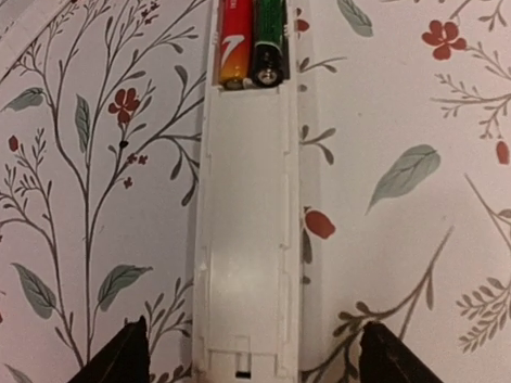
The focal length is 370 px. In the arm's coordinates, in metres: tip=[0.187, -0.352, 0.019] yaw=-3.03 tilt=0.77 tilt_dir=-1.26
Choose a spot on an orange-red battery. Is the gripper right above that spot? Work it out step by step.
Orange-red battery: at (238, 2)
Spot straight below the gripper: (254, 342)
Gap right in the picture ≈ -0.004 m
Gap up in the picture ≈ 0.109 m
Picture right, in the arm's axes = (cos(yaw), sin(yaw)) = (cos(-3.03), sin(-3.03)) = (-0.994, -0.111)
Picture up, in the arm's axes = (-sin(yaw), cos(yaw)) = (0.111, -0.994)
Move = gap right × picture right + gap up × picture up = -0.004 × (-0.994, -0.111) + 0.109 × (0.111, -0.994) = (0.016, -0.108) m
Target = tip + move = (0.187, -0.352) + (0.016, -0.108) = (0.203, -0.460) m
Distance to move = √(0.016² + (-0.108)²) = 0.109 m
Lined up (within 0.02 m)? 0.109 ≥ 0.02, so no
